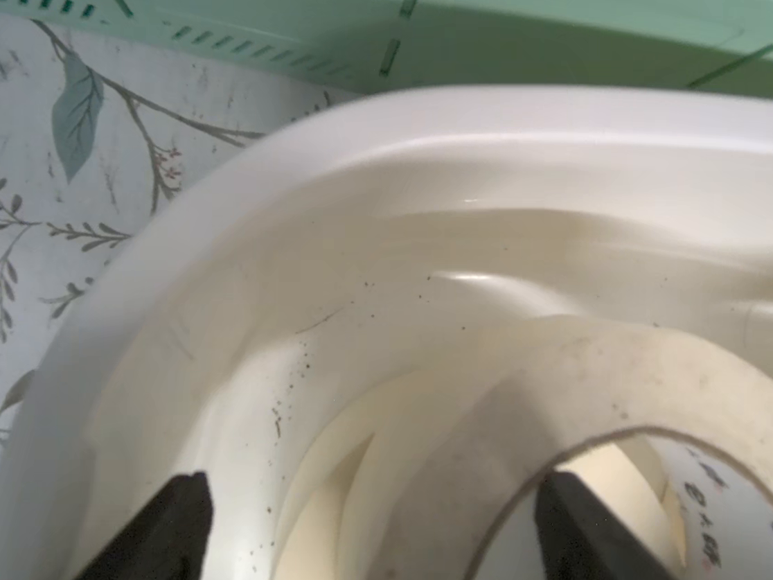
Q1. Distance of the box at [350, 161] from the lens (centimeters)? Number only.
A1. 7.6

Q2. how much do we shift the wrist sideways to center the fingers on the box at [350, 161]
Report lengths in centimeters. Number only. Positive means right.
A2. -0.3

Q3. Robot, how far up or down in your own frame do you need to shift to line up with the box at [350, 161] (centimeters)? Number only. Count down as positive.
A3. -6.3

